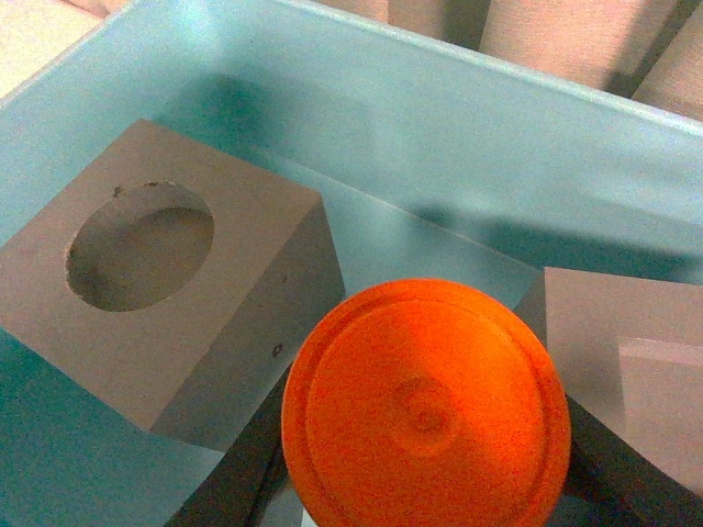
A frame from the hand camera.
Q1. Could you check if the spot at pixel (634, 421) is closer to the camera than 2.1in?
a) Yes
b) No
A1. b

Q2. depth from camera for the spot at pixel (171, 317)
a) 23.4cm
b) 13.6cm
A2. b

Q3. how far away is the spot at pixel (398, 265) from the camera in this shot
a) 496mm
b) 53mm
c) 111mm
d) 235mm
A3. d

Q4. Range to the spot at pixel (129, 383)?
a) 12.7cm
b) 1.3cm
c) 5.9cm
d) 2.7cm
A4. a

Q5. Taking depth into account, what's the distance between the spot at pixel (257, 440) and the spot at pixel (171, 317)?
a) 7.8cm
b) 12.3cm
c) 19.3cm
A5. a

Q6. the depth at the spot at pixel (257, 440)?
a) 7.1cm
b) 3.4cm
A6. a

